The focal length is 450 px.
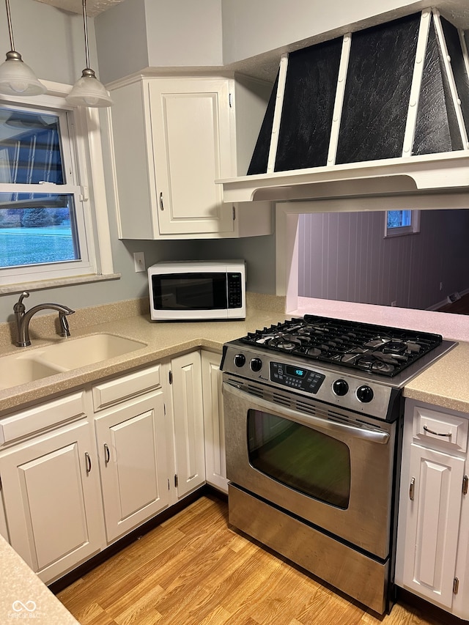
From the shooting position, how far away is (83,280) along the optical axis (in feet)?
7.88

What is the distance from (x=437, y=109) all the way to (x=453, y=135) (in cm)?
11

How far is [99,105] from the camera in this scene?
76.6 inches

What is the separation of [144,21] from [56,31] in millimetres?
486

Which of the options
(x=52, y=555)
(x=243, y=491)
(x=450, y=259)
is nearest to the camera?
(x=52, y=555)

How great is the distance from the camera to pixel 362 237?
454 centimetres

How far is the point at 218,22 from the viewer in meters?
2.06

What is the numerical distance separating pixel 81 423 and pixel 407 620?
1.46m

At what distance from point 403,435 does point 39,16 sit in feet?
7.98

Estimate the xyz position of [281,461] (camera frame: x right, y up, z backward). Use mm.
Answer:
(201, -633, -1918)

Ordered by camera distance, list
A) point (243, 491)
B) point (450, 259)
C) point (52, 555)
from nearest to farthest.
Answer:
point (52, 555) < point (243, 491) < point (450, 259)

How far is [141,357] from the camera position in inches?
76.6

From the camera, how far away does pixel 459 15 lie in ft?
5.41

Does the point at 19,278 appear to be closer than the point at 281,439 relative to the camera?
No

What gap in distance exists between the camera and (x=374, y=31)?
174 centimetres

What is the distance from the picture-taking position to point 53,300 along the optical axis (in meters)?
2.32

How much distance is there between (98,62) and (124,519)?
7.42 ft

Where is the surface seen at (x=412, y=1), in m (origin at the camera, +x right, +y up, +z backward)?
(0.61, 1.07, -1.56)

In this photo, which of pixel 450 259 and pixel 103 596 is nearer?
pixel 103 596

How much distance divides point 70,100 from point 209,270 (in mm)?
1010

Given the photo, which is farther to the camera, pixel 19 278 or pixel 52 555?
pixel 19 278

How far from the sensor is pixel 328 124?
6.07 ft

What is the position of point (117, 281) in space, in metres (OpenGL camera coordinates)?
(-0.67, 0.18, -2.58)
